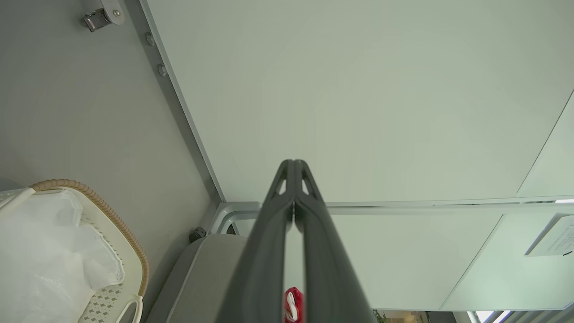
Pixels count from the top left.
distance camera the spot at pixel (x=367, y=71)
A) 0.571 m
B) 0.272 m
A)
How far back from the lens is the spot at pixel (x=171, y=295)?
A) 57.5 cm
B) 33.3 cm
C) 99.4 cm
A)
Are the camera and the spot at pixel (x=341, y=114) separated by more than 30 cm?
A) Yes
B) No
A)
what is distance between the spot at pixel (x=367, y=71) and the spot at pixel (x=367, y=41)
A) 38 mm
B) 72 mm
B)
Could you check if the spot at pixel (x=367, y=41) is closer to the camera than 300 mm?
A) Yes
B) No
B)
